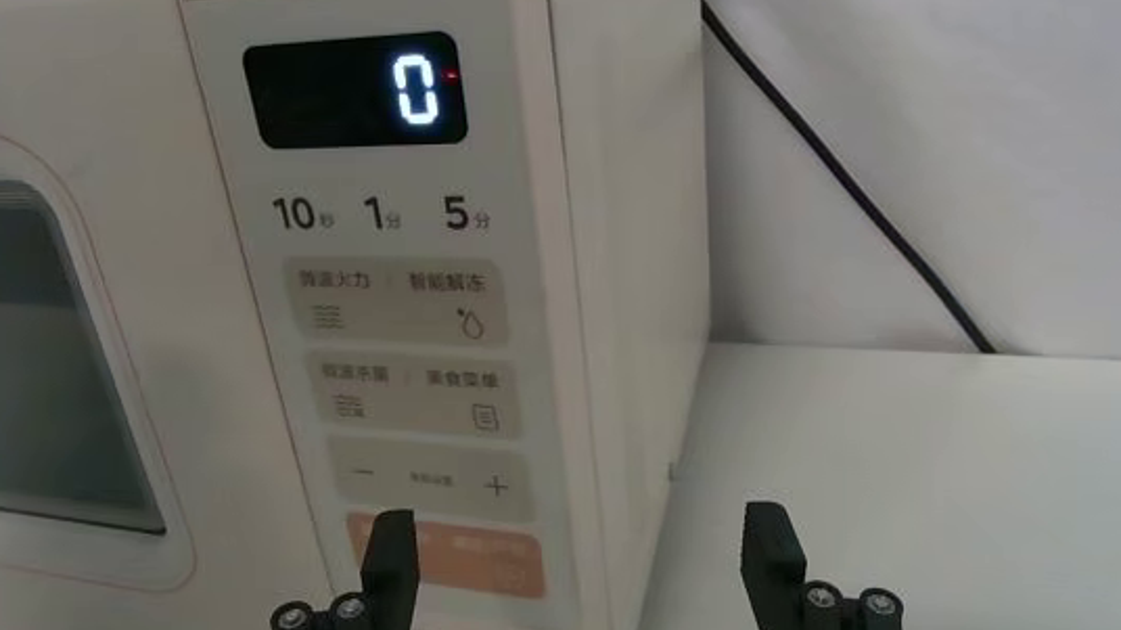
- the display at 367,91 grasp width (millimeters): 23
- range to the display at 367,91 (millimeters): 181
